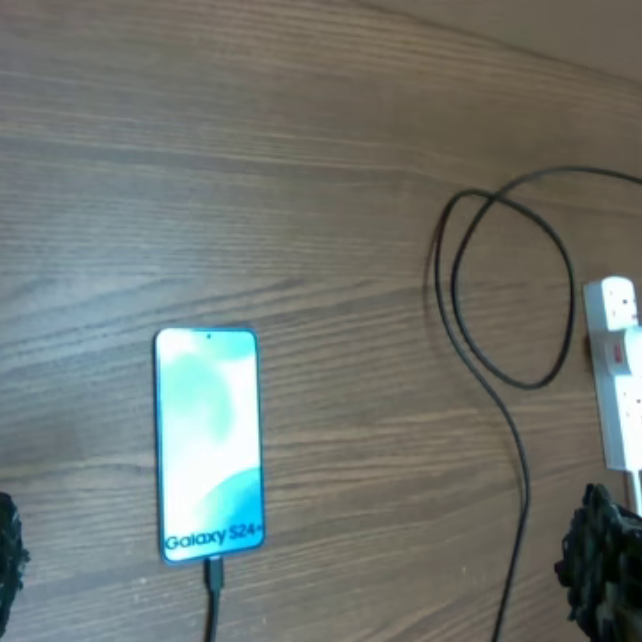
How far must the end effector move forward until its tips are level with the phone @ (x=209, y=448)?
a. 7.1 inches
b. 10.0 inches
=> b. 10.0 inches
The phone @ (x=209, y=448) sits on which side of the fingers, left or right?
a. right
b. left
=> b. left
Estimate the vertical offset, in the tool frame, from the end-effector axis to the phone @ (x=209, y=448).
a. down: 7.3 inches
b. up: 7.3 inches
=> a. down: 7.3 inches
